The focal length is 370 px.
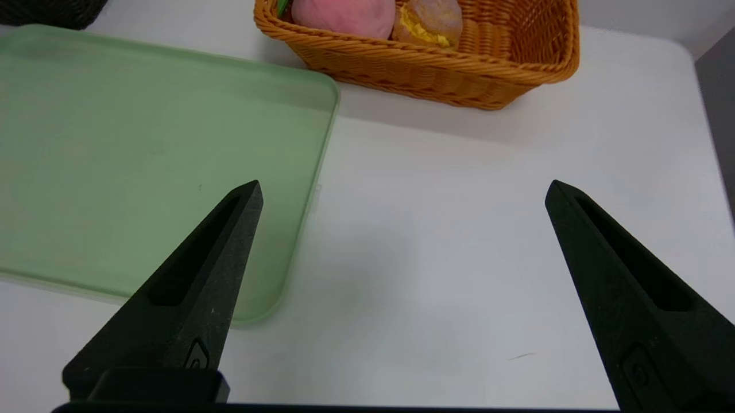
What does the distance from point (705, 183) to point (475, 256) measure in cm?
26.5

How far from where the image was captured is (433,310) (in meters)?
0.312

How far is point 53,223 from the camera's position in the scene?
327mm

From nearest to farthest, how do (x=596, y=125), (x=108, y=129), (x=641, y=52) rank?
(x=108, y=129) → (x=596, y=125) → (x=641, y=52)

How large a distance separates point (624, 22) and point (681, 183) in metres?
0.217

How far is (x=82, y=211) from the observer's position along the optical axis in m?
0.333

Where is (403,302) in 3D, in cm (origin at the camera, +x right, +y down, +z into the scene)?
(2.8, 7.9, 31.5)

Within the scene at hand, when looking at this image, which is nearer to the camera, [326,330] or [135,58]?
[326,330]

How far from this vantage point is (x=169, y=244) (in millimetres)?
325

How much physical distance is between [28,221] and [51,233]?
0.025m

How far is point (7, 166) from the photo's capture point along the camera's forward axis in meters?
0.348

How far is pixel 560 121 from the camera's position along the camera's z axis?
40.7 cm

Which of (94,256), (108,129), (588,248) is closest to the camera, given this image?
(588,248)

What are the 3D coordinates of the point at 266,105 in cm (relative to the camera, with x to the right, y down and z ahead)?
(-11.0, -10.9, 39.3)

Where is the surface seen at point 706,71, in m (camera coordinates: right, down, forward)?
(0.433, -0.178, 0.477)

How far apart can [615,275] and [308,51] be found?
34.5cm

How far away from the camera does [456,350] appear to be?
0.984ft

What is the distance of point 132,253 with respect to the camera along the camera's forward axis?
320mm

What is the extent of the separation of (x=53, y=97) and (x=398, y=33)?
0.364 metres

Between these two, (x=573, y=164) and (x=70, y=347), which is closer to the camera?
(x=70, y=347)

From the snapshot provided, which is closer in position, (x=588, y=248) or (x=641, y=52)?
(x=588, y=248)

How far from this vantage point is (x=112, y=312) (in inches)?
11.83

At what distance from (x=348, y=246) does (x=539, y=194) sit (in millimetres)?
195
